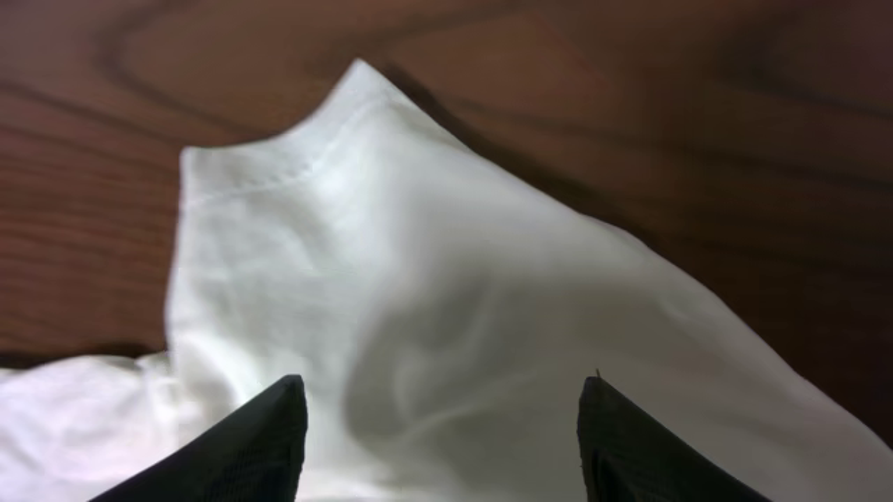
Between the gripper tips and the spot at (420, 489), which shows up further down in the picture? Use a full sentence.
The spot at (420, 489) is further down in the picture.
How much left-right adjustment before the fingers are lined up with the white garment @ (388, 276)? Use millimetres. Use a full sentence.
The side-to-side move that centers the gripper on the white garment @ (388, 276) is 16 millimetres to the left.
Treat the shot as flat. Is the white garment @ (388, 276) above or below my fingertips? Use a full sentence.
The white garment @ (388, 276) appears above the fingertips in the shot.
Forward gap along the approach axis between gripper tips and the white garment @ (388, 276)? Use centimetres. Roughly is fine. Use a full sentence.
The axial distance from the jaws to the white garment @ (388, 276) is 5 centimetres.
